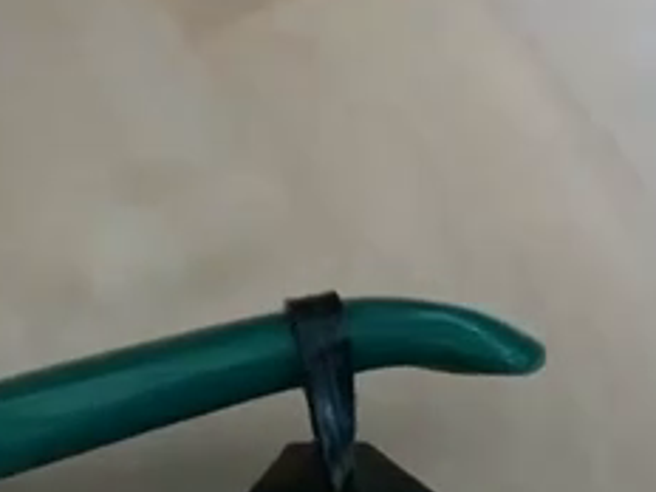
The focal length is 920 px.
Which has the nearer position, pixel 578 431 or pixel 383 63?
pixel 578 431

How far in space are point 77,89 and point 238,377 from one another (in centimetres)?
6.1

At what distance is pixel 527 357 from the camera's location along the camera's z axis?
0.369 ft

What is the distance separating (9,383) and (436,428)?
0.055 meters

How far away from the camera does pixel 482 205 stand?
0.134m

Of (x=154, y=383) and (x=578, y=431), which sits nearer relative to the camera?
(x=154, y=383)

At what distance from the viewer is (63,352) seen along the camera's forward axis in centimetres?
11.8

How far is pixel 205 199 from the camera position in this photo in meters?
0.130

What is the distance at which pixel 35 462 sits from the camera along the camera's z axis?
0.300 feet

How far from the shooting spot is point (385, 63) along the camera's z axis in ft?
0.467

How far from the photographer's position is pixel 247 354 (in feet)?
0.318

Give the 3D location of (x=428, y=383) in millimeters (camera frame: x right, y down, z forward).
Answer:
(13, 18, 122)

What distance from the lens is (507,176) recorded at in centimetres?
13.6

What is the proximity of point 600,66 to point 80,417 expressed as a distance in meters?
0.096

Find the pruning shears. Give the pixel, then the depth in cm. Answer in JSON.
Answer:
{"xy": [32, 414], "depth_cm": 9.0}

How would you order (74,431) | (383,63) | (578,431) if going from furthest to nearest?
1. (383,63)
2. (578,431)
3. (74,431)

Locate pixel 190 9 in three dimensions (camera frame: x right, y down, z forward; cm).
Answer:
(-2.2, -3.6, 14.3)

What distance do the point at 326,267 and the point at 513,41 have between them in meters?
0.048
